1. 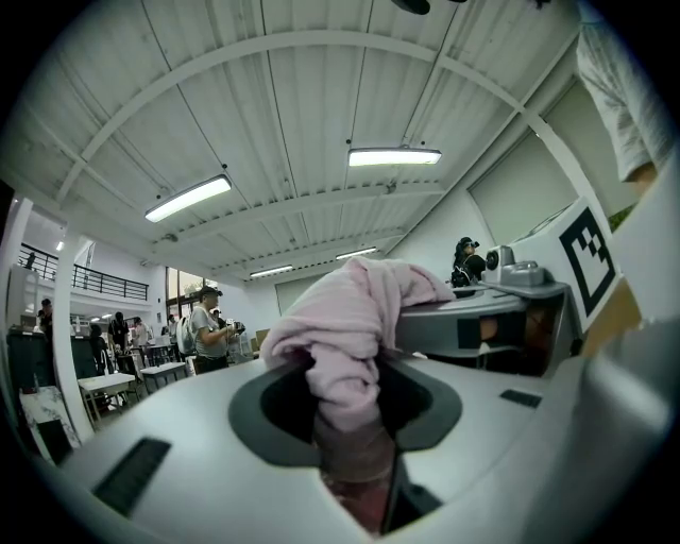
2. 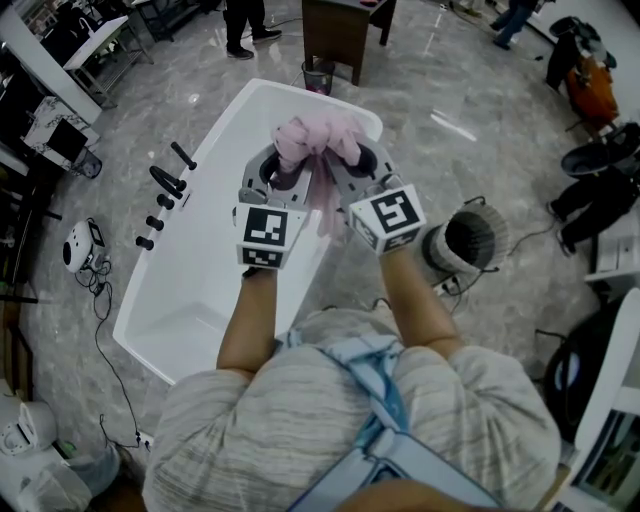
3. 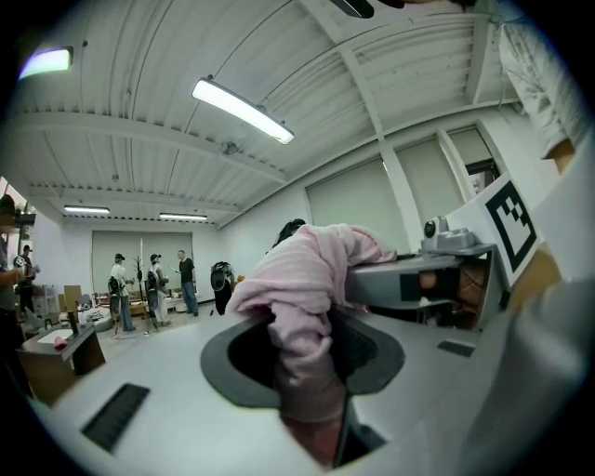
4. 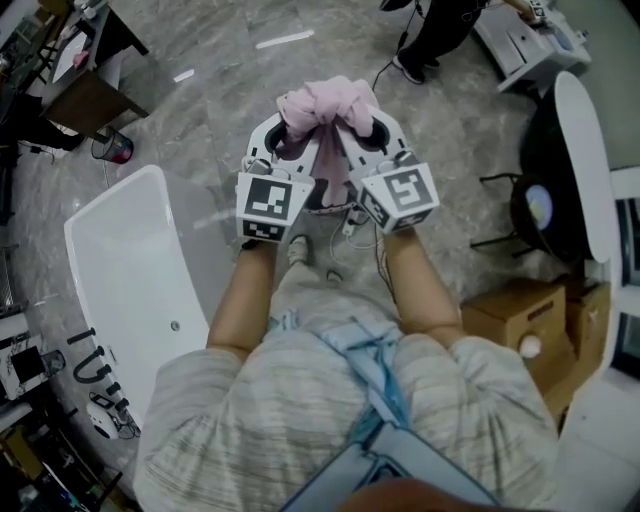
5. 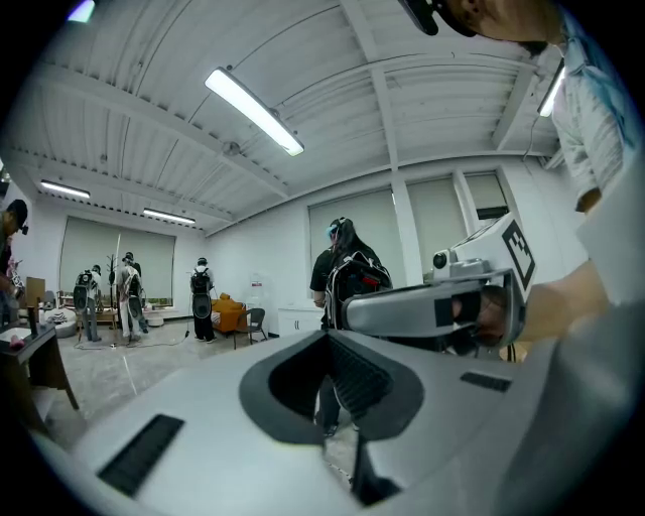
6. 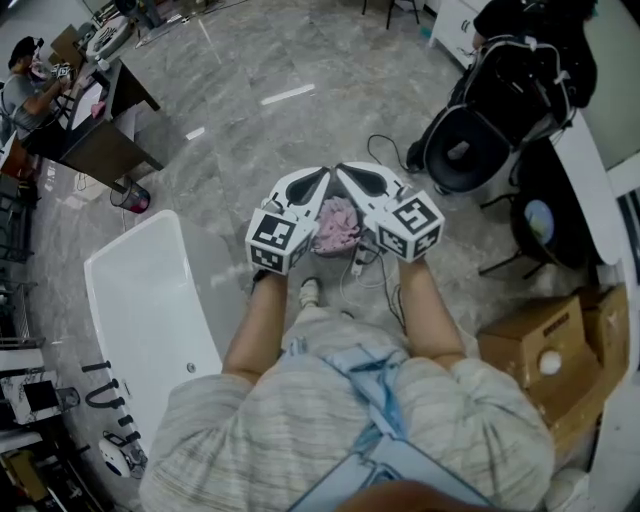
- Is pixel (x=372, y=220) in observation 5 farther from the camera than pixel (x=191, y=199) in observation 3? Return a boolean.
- false
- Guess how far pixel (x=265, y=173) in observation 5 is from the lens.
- 2.20 m
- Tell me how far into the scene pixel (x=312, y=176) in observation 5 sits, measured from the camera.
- 2.48 m
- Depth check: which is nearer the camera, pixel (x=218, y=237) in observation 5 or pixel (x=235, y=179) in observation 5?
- pixel (x=235, y=179) in observation 5
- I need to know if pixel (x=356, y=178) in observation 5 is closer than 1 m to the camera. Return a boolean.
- false
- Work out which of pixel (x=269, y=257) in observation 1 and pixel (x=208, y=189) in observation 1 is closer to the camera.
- pixel (x=208, y=189) in observation 1
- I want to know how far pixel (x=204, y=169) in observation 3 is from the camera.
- 2.09 m
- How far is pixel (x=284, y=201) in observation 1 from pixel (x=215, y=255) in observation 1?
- 2.29 m
